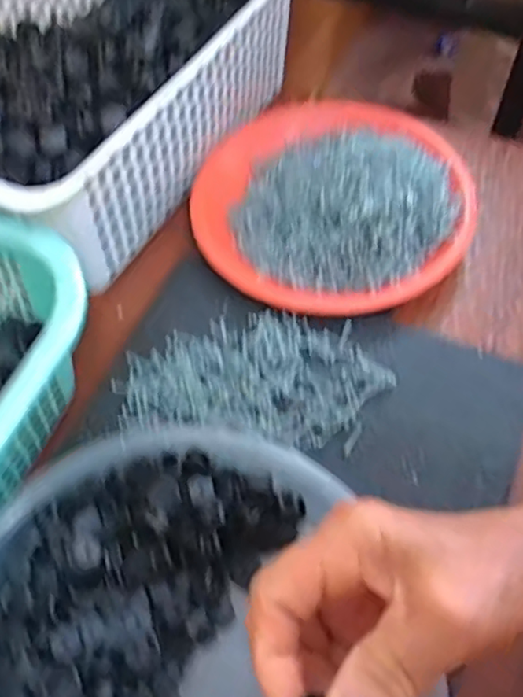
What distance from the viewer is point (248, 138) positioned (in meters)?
0.480

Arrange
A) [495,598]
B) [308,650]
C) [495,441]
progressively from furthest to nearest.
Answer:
[495,441], [308,650], [495,598]

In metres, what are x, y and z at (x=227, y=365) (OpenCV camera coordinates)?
(-0.022, 0.010, 0.394)

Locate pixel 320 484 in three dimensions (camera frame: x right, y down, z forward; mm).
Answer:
(30, 69, 321)

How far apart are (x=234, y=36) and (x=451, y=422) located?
0.963 ft

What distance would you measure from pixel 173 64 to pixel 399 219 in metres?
0.181

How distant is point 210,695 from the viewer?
313mm

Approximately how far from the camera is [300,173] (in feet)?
1.480

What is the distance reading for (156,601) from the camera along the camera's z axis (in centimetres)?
30.9

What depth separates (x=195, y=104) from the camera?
41.6 centimetres

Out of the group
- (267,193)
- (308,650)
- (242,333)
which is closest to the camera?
(308,650)

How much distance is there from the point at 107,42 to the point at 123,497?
0.298 m

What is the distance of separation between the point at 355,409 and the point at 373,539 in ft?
0.513

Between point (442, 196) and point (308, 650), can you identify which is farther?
point (442, 196)

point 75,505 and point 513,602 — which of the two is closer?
point 513,602

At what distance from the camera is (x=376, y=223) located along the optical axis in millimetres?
409

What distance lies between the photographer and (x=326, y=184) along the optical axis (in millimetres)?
425

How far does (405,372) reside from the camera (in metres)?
0.388

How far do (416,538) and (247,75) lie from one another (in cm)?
37.4

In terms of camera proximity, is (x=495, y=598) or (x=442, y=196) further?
(x=442, y=196)

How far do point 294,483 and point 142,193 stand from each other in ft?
0.718

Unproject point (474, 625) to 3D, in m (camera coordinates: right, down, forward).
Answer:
(0.068, 0.089, 0.205)

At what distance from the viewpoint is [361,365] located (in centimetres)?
39.0
